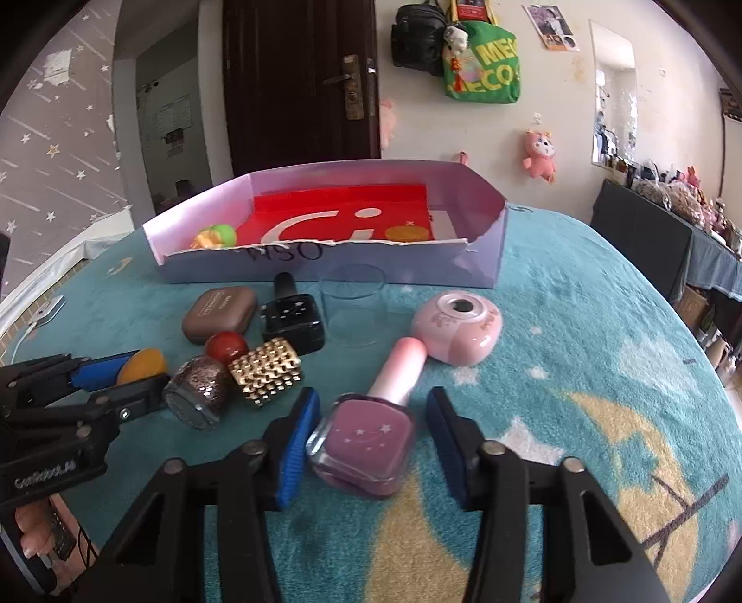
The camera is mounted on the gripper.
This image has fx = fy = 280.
(1) Determine the physical width of the pink round compact. Answer in a sentence.
Solution: I'd say 44 mm.
(2) Out of the teal cloth and the pink round compact, which is closer in? Answer in a sentence.
Solution: The nearer one is the pink round compact.
